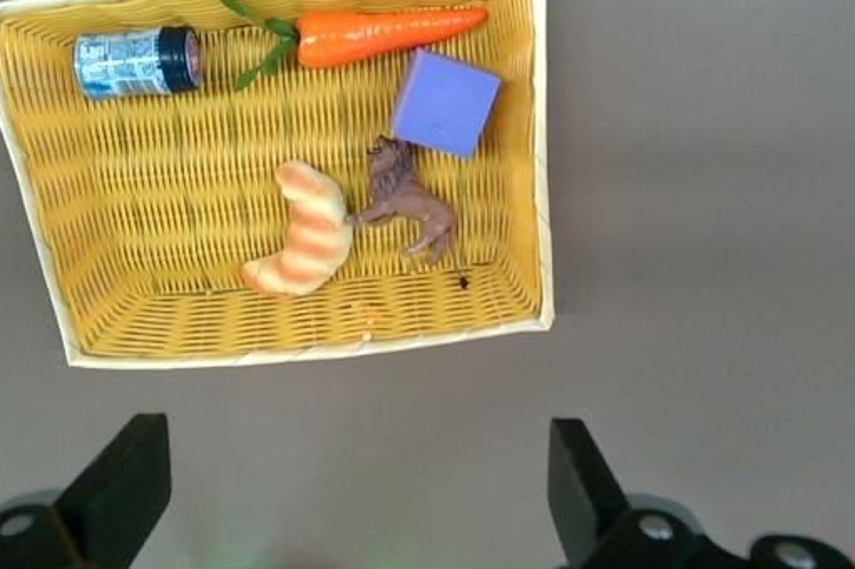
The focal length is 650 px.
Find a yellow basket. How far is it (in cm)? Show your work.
Location: (46, 246)
Endpoints: (23, 198), (546, 131)
Apparent size = √((546 − 23)² + (198 − 131)²) = 527 px
Real size ≈ 38.2 cm
Distance = focal length × real size / apparent size = 650 × 38.2 / 527 = 47.1 cm
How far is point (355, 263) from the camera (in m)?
0.548
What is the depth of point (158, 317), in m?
0.543
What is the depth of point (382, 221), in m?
0.525
